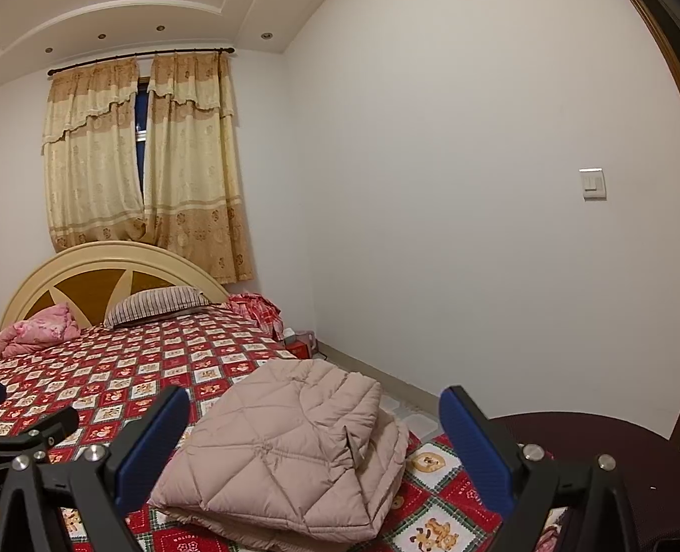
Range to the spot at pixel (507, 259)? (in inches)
37.3in
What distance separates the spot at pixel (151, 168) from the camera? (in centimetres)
160.5cm
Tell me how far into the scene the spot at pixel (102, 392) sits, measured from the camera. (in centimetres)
60.7cm
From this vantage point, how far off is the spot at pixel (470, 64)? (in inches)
34.1in
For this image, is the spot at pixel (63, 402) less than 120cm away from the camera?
yep
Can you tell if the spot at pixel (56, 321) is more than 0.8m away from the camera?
yep
